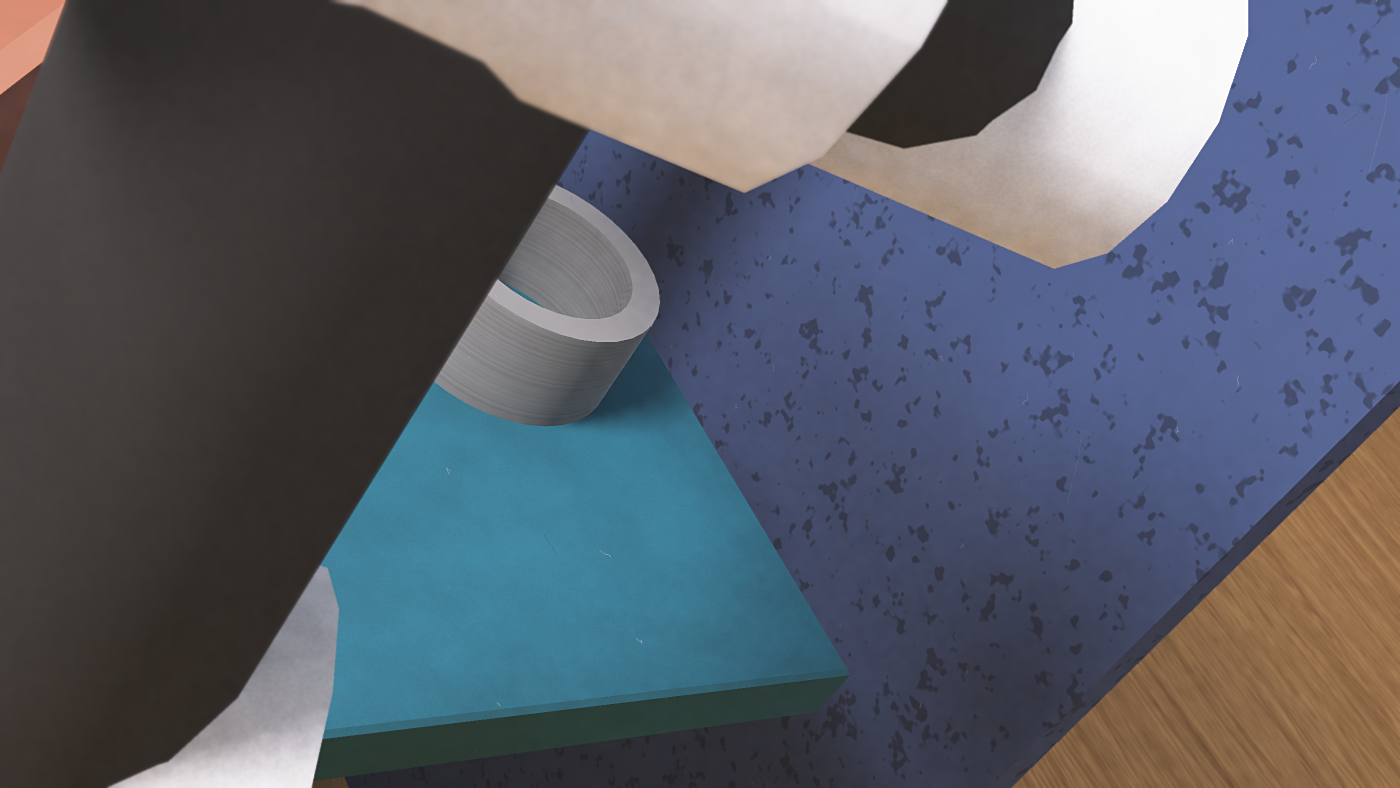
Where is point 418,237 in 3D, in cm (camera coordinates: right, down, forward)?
(-4.0, -2.2, 26.0)

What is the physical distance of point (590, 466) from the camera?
0.728 metres

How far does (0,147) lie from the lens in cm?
53.7

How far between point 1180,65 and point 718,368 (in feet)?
1.992

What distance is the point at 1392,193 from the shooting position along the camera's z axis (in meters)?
0.727

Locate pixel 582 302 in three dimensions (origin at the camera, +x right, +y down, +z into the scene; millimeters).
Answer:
(-50, -39, 777)

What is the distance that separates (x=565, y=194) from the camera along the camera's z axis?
0.770 metres

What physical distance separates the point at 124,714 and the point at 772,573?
0.432m

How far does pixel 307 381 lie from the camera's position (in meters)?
0.275

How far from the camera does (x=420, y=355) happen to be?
0.287 meters

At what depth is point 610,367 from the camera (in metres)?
0.726

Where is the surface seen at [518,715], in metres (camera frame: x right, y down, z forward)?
(-0.061, 0.108, 0.616)

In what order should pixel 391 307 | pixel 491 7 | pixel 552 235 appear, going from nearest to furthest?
pixel 491 7, pixel 391 307, pixel 552 235

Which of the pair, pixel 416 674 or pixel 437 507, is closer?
pixel 416 674

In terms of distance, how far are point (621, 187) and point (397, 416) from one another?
80.5 centimetres

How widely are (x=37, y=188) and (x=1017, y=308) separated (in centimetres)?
65.0

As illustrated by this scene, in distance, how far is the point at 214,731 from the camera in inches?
14.04

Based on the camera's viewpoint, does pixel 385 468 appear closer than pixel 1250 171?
Yes

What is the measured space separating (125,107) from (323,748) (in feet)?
1.167

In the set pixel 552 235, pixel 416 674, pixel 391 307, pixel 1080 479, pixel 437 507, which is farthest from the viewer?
pixel 1080 479

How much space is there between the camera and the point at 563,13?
223 mm

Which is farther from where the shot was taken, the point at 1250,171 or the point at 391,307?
the point at 1250,171

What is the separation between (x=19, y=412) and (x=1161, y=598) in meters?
0.612
